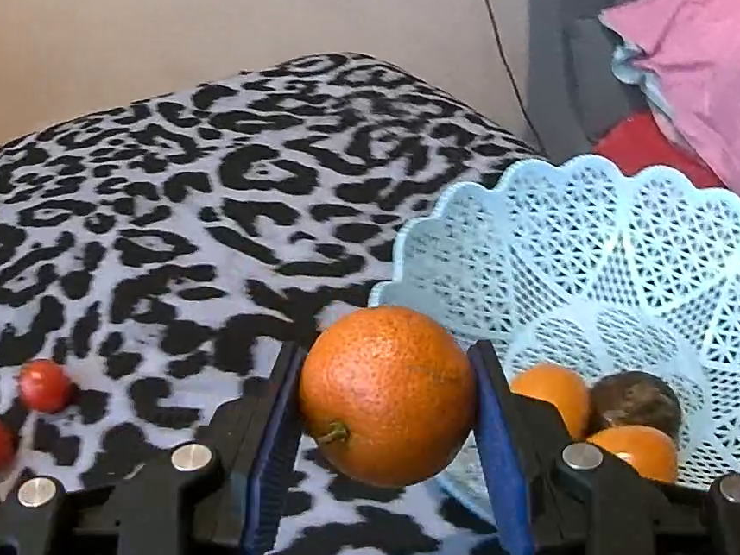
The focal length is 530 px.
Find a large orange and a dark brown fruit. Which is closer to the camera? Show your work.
Large orange: pixel (389, 400), depth ~ 9.5 cm
Dark brown fruit: pixel (634, 396), depth ~ 18.8 cm
Depths: 9.5 < 18.8
Closer: large orange
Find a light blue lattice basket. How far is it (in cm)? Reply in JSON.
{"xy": [586, 268], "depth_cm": 27.3}
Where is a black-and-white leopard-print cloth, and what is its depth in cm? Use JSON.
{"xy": [149, 244], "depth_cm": 31.3}
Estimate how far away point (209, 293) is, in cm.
28.2
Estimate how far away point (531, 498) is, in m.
0.069
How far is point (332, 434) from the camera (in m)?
0.095
